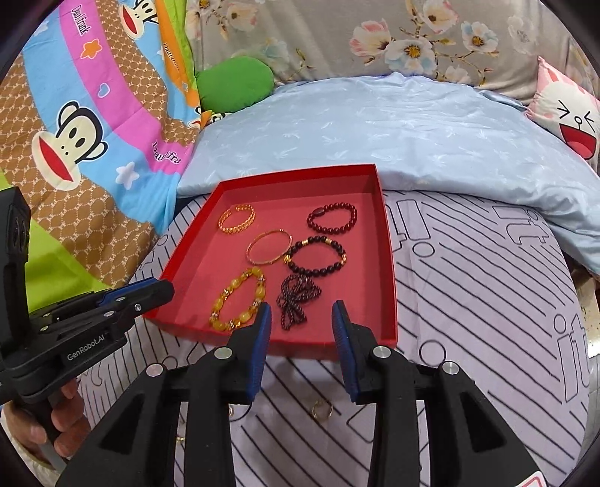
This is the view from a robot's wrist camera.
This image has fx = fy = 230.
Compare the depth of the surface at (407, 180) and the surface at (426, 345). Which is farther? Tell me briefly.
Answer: The surface at (407, 180) is farther.
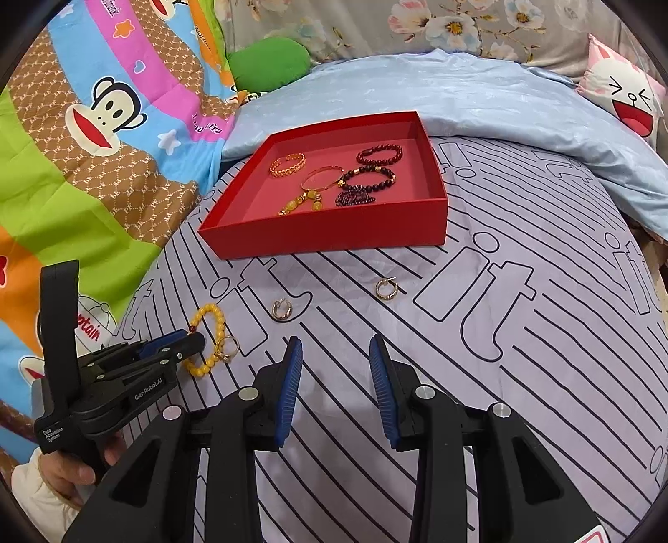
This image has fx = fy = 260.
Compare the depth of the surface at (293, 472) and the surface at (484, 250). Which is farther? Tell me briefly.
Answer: The surface at (484, 250) is farther.
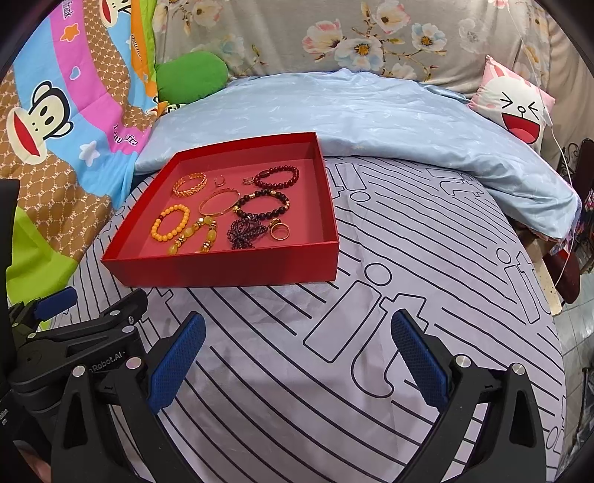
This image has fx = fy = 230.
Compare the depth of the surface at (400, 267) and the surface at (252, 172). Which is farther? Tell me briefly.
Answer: The surface at (252, 172) is farther.
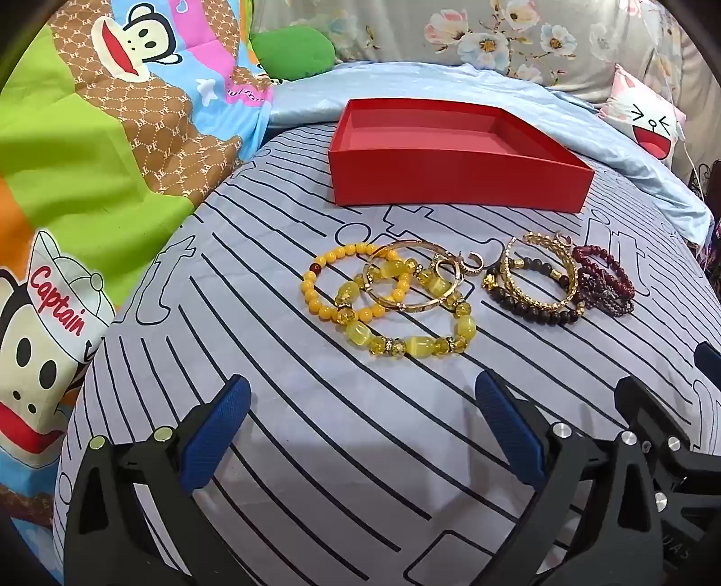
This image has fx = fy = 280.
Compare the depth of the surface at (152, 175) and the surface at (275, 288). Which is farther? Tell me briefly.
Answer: The surface at (152, 175) is farther.
